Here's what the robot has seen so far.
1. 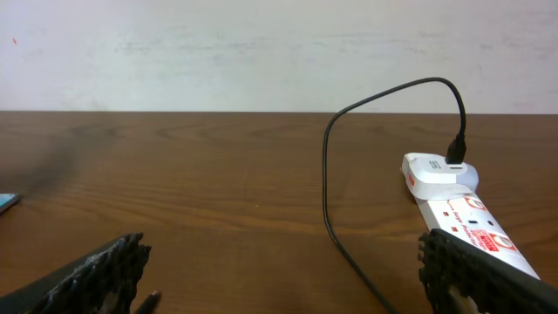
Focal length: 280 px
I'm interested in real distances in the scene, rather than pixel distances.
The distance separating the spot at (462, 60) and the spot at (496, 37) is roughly 61 millimetres.
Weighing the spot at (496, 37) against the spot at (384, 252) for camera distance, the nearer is the spot at (384, 252).
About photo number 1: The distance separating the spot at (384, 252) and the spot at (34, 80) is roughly 827 millimetres.
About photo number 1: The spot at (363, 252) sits 287 millimetres from the camera.
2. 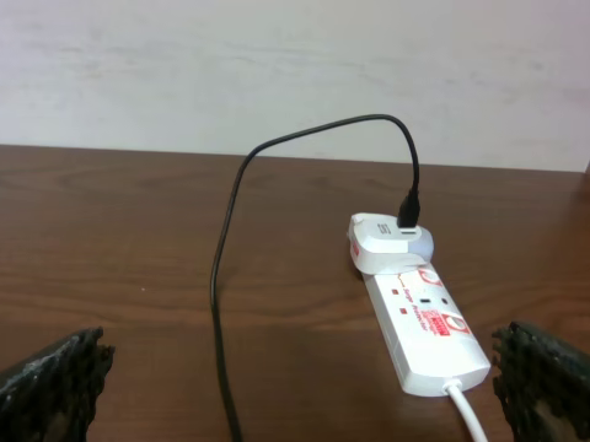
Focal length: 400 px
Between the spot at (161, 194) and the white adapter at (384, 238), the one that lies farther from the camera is the spot at (161, 194).
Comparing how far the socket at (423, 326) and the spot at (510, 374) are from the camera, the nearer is the spot at (510, 374).
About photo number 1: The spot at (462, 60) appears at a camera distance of 532 millimetres.
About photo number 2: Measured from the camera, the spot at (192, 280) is 362 millimetres away.
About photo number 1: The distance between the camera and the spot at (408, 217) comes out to 322 millimetres.
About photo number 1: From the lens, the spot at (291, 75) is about 585 millimetres away.
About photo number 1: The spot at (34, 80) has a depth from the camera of 663 millimetres.
